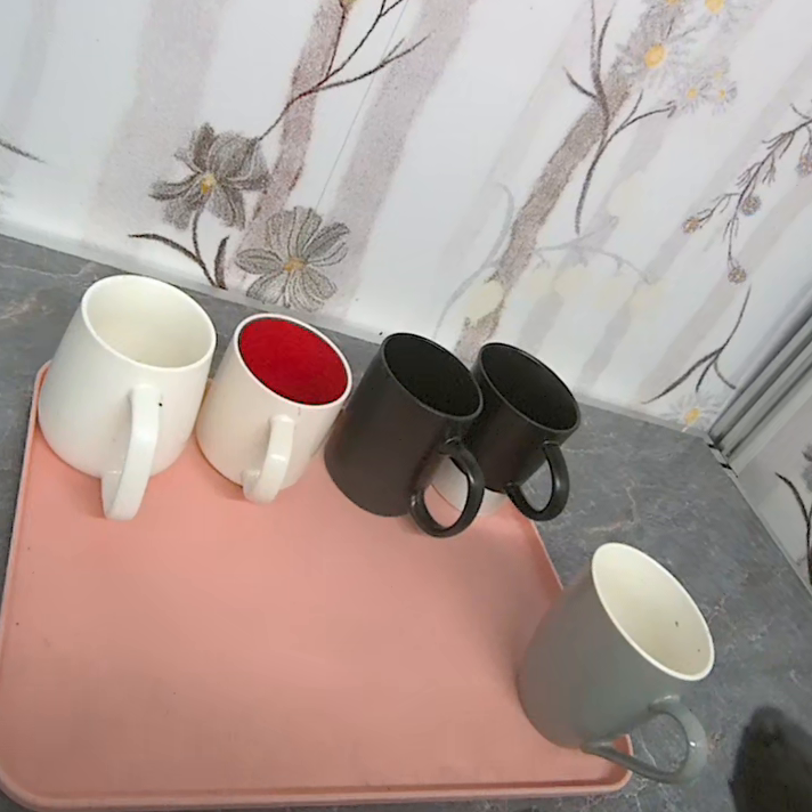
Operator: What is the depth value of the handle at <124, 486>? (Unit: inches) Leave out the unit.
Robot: 16.0
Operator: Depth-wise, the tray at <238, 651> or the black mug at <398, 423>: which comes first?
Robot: tray
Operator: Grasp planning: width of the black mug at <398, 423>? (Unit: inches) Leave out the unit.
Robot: 3.7
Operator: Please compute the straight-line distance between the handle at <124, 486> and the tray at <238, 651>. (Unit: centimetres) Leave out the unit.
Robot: 10.6
